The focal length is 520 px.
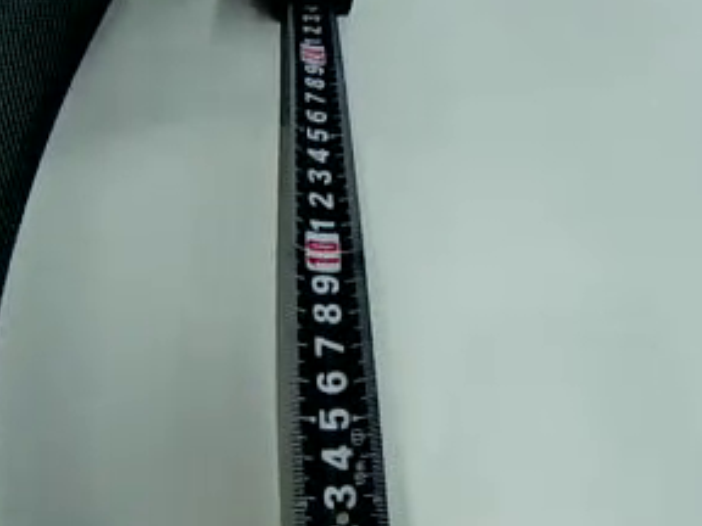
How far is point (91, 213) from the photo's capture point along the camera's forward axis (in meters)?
0.179

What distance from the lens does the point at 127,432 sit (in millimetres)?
138

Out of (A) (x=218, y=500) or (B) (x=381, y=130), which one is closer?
(A) (x=218, y=500)

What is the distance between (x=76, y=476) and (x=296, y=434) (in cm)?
7.3

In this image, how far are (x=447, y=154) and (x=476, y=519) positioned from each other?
4.94 inches

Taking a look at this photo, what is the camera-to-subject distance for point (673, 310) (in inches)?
6.02

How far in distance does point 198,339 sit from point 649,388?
143 millimetres

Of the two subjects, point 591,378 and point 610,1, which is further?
point 610,1

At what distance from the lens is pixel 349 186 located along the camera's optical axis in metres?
0.168

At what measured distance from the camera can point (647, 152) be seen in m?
0.189

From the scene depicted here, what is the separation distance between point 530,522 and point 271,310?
0.323 feet

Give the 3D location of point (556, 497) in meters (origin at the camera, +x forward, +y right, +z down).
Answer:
(0.125, 0.058, 0.064)

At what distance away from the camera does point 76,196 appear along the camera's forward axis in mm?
184

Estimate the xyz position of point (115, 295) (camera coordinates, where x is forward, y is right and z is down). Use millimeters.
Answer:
(161, -79, 9)

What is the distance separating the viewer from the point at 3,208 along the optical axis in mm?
202

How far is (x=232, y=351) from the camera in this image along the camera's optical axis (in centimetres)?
15.0

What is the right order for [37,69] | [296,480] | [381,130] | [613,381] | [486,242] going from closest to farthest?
1. [296,480]
2. [613,381]
3. [486,242]
4. [381,130]
5. [37,69]

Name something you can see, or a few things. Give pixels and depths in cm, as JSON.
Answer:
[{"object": "blade", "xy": [325, 325], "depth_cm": 14.1}]
